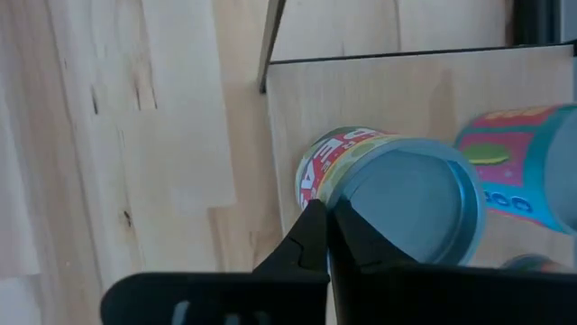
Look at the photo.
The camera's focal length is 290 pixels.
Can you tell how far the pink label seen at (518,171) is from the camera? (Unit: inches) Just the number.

5.3

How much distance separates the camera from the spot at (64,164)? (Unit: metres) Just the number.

0.186

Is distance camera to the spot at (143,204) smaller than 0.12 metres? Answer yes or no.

no

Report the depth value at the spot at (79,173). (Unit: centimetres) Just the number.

18.8

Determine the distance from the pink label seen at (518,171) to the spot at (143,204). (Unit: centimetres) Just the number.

21.6

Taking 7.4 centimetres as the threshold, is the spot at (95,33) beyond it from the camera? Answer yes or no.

yes

